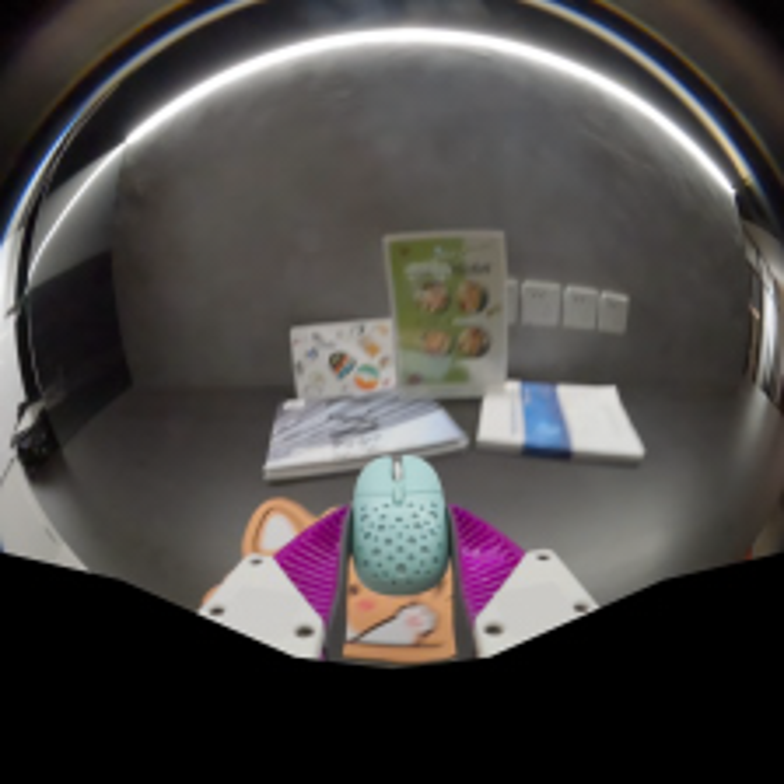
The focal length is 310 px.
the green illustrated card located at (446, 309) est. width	20.6 cm
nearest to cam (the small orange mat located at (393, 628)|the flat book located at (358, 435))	the small orange mat
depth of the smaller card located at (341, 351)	62.1 cm
